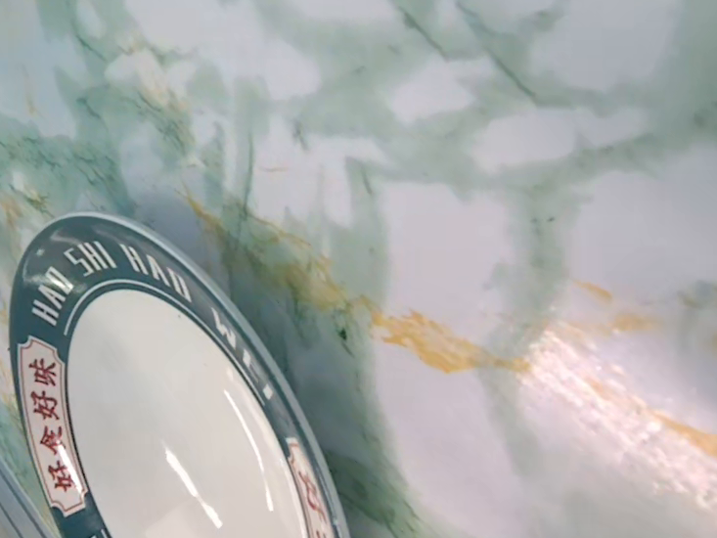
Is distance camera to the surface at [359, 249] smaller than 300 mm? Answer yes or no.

Yes

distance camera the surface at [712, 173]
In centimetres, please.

11.5 cm

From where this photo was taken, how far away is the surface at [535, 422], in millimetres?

144 mm

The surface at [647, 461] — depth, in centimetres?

13.3 cm

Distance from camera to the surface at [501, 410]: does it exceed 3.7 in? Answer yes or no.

Yes

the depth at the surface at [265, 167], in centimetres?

16.9 cm

